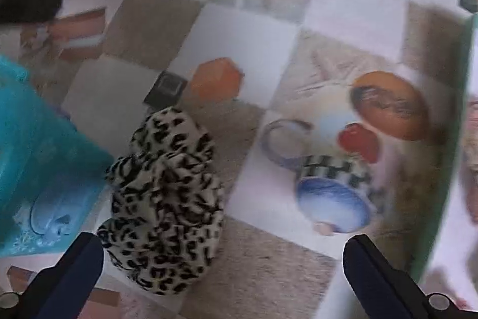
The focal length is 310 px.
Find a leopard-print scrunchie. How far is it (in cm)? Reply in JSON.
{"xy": [162, 232], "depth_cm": 13.5}
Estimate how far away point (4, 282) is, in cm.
16.8
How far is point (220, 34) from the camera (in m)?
0.191
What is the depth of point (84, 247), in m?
0.095
